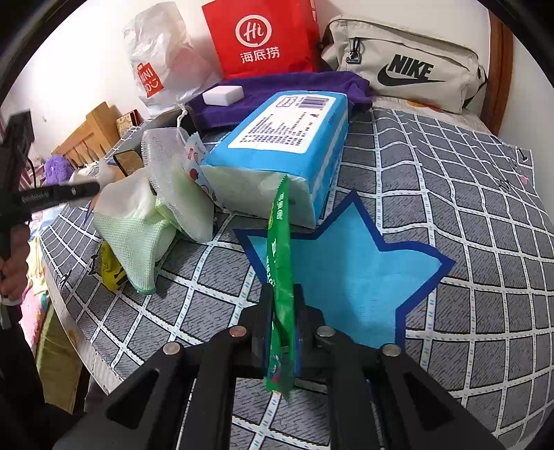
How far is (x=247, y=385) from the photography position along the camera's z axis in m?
0.104

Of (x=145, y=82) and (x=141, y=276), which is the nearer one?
(x=141, y=276)

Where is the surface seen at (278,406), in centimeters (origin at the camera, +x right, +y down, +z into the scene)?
(-0.2, 9.7, 9.2)

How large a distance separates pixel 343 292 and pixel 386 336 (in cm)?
4.1

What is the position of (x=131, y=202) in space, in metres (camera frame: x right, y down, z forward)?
(-0.128, -0.028, 0.147)

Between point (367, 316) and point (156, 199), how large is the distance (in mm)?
166

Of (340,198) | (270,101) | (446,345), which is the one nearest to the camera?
(446,345)

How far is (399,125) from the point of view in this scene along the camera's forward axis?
231mm

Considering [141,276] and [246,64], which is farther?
[246,64]

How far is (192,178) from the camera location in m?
0.163

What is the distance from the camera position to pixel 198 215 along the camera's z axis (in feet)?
0.526

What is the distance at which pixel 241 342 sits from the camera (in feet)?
0.223

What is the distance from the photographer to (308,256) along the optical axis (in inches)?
5.93

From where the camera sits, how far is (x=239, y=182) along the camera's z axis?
0.151 meters

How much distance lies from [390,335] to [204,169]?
0.174 metres

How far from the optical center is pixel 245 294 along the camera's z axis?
0.142 meters

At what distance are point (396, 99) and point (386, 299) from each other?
40.4 cm

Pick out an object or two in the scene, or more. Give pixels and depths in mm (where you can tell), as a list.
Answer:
- flat green packet (278,249): 107 mm
- red bag (263,37)
- blue tissue pack (287,145): 141 mm
- white plastic bag (155,62)
- beige pouch (408,65)
